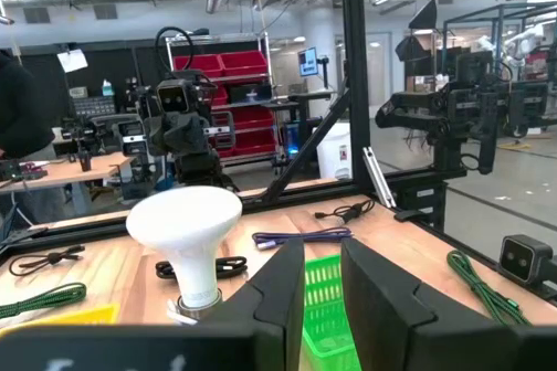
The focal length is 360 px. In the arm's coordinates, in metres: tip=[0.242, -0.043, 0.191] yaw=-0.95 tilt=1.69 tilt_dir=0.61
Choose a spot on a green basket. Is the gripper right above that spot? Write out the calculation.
Green basket: at (334, 360)
Where the gripper would land: below the image
Gap right in the image ≈ 0.009 m
Gap up in the image ≈ 0.140 m
Image right, in the arm's axes = (cos(yaw), sin(yaw)) = (cos(-0.95), sin(-0.95)) = (0.582, -0.813)
Image up, in the arm's axes = (-sin(yaw), cos(yaw)) = (0.813, 0.582)
Move = gap right * image right + gap up * image up = 0.009 * (0.582, -0.813) + 0.140 * (0.813, 0.582) = (0.119, 0.074) m
Goal = tip + move = (0.242, -0.043) + (0.119, 0.074) = (0.361, 0.031) m
Distance to move = sqrt(0.119^2 + 0.074^2) = 0.140 m
Lined up (within 0.02 m)? 0.140 >= 0.02, so no
